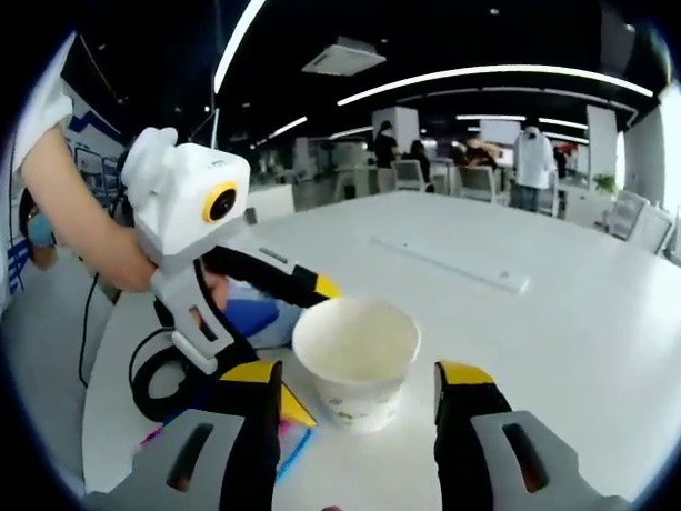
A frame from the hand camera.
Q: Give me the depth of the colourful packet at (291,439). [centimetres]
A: 12.4
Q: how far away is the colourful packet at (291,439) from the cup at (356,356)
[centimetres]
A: 7.9
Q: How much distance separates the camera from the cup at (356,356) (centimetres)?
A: 14.8
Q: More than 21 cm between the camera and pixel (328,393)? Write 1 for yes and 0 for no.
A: 0
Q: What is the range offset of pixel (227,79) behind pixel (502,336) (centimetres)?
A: 263.3
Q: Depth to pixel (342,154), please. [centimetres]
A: 496.7
